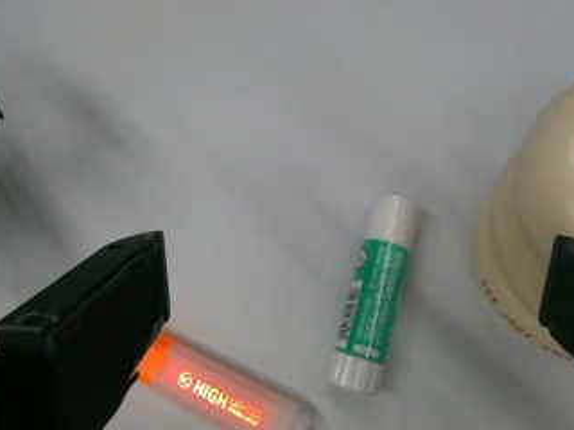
From this vantage point, how far off is the glue stick @ (373, 291)? No need to be exact.
Its depth is about 181 mm.
distance from camera to the highlighter @ (226, 393)? No need to be exact.
Approximately 189 mm.
Estimate the distance between the camera and point (219, 396). No need to be exact.
It's 189 mm away.
how far apart the glue stick @ (373, 291) and the highlighter @ (226, 393)
No need to be exact.
The distance is about 86 mm.
Tell me the distance from the camera to point (449, 411). No need to be exact.
I'd say 179 mm.
Give me the range from the camera to point (43, 285). No need to be exact.
That's 250 mm.
Estimate depth: point (131, 350). No need to be exact.
Its depth is about 72 mm.
What's nearer the camera in this picture, point (485, 169) or point (15, 104)?
Point (485, 169) sits closer.
